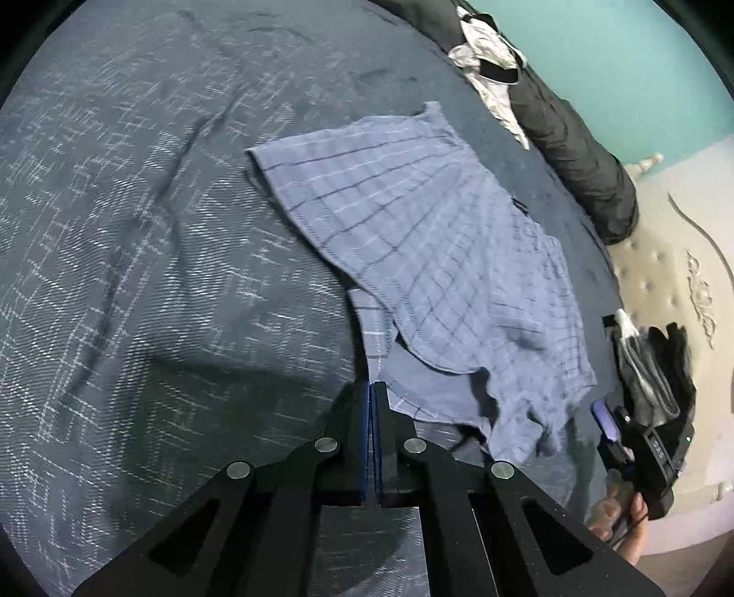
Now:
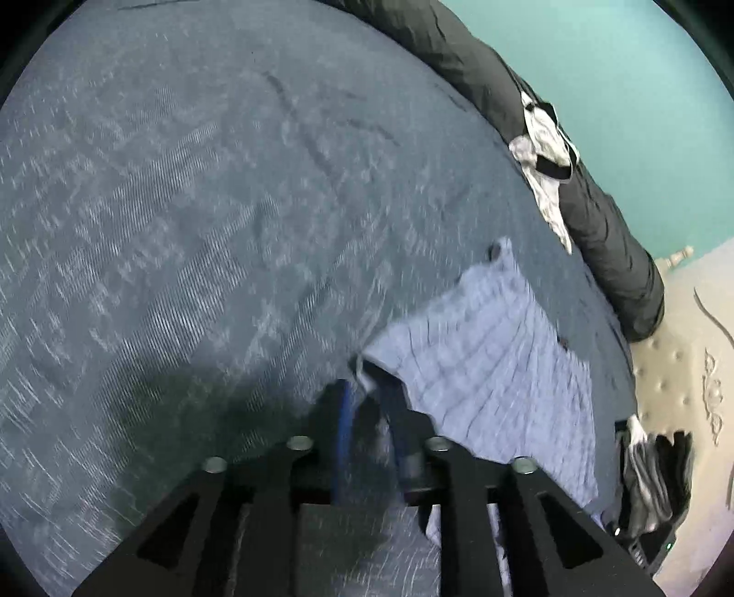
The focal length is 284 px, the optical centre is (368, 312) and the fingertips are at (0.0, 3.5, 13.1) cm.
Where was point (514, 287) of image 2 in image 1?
[446, 140]
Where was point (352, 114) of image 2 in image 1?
[261, 24]
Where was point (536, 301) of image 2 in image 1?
[479, 162]
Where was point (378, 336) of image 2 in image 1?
[269, 142]
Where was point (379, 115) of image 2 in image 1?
[290, 23]
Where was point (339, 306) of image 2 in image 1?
[236, 134]
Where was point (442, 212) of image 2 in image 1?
[356, 82]
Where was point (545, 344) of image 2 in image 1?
[497, 199]
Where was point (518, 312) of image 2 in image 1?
[454, 161]
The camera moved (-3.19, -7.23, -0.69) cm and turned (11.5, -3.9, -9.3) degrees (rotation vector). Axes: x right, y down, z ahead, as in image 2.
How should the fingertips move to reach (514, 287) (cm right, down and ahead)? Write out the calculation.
Same point in image 1: (446, 140)
Lens distortion: too large to triangulate
Depth by eye ≈ 25.0 cm
Right of the camera ≈ 14.2 cm
Down from the camera ≈ -2.4 cm
Offset = (right, down, depth) - fingertips = (14.2, -2.4, 25.0) - (0.0, 3.5, 13.1) = (14.2, -5.9, 11.9) cm
Would the fingertips close on that exact spot? no
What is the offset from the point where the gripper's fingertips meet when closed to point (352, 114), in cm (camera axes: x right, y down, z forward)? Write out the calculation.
Same point in image 1: (261, 24)
Lens distortion: too large to triangulate
Depth by eye ≈ 20.7 cm
Right of the camera ≈ -1.4 cm
Down from the camera ≈ -17.6 cm
Offset = (right, down, depth) - fingertips = (-1.4, -17.6, 20.7) - (0.0, 3.5, 13.1) = (-1.4, -21.1, 7.6) cm
Would the fingertips close on that exact spot? no
